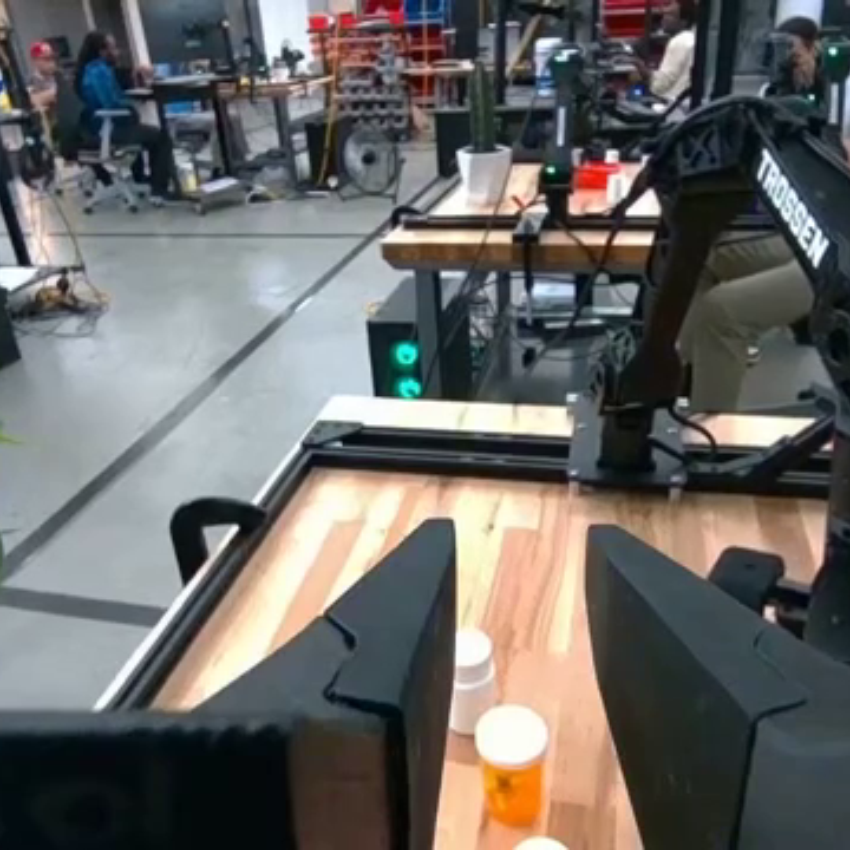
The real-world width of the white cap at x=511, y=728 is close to 4.5 centimeters.
